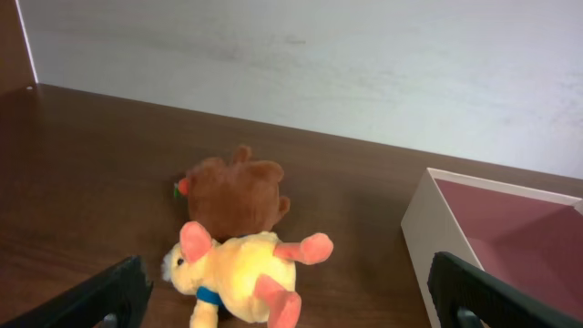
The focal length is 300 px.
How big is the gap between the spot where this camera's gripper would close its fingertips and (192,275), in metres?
0.177

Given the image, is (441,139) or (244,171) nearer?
(244,171)

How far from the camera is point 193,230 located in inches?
9.51

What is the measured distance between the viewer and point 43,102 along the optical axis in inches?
21.35

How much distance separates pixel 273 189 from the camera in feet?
1.011

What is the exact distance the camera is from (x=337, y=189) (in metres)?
0.454

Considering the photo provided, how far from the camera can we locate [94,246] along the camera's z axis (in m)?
0.292

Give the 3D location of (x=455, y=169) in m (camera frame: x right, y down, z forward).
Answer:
(0.322, 0.011, 0.581)

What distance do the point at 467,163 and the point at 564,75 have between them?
0.226 m

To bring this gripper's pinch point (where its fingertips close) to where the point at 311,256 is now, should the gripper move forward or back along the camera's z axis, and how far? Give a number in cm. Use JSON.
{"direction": "forward", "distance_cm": 11.8}

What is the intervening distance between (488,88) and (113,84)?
0.751 m

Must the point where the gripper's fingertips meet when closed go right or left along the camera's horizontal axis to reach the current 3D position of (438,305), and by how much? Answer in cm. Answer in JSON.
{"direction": "right", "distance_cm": 4.7}

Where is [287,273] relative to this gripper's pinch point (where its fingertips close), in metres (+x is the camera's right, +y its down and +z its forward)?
(-0.003, 0.051, 0.134)

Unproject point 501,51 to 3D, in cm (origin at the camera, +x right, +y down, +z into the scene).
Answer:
(38.0, -20.5, 53.2)

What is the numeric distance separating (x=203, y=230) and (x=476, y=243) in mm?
358

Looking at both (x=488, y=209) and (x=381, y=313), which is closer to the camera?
(x=381, y=313)

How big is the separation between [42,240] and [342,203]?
34.6 cm

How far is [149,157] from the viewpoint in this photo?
44.4cm

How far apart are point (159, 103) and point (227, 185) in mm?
417

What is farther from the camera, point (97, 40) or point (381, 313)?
point (97, 40)

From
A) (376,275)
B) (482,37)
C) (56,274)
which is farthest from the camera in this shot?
(482,37)

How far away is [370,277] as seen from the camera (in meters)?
0.317

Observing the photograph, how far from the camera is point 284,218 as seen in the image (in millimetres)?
377

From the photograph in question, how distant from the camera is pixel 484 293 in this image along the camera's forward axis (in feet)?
0.232

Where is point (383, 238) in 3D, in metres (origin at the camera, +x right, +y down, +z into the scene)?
(0.115, 0.094, 0.375)

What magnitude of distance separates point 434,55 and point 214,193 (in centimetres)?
47.8

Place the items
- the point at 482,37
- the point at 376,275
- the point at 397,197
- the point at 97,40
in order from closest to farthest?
1. the point at 376,275
2. the point at 397,197
3. the point at 482,37
4. the point at 97,40
